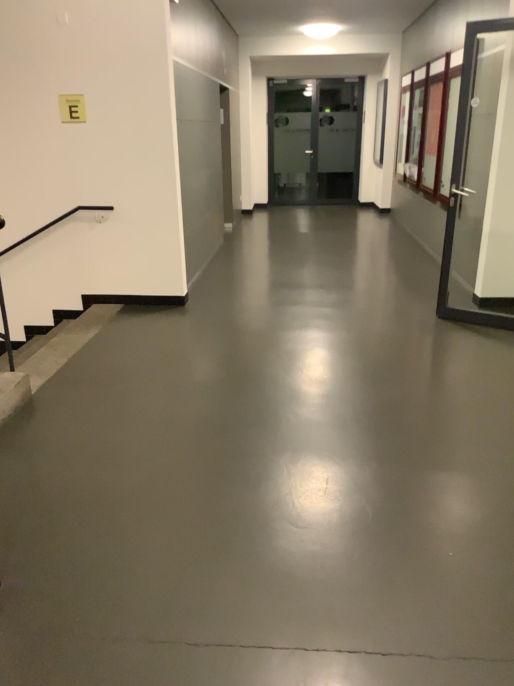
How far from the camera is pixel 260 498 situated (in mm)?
2434

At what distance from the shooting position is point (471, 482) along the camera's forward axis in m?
2.52

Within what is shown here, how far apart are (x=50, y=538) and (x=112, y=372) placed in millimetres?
1616

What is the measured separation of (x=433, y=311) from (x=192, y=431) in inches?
106

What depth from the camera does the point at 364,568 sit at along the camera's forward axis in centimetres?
203

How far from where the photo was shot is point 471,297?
459 centimetres

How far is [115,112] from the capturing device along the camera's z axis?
15.9 ft

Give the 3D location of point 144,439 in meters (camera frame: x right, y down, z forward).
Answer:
(-0.57, 0.53, 2.91)

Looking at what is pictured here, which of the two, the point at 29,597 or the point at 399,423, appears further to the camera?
the point at 399,423

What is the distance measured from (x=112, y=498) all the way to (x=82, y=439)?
1.87 ft

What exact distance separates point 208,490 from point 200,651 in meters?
0.82

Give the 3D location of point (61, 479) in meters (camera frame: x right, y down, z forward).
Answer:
(-0.88, 0.66, 2.58)

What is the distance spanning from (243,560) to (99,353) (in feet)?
7.65

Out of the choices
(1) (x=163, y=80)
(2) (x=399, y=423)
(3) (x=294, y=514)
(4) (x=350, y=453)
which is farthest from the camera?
(1) (x=163, y=80)

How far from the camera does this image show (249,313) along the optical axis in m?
4.83

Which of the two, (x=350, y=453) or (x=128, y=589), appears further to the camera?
(x=350, y=453)

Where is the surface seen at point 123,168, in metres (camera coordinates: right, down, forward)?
(-1.15, -1.44, 4.91)

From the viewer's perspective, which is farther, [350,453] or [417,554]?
[350,453]

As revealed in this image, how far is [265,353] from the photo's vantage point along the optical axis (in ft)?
13.1

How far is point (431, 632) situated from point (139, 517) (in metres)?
1.18

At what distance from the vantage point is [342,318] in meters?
4.68

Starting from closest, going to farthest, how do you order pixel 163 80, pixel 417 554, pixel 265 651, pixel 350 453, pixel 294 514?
pixel 265 651, pixel 417 554, pixel 294 514, pixel 350 453, pixel 163 80

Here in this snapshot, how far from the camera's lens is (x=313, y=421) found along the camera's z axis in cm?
308
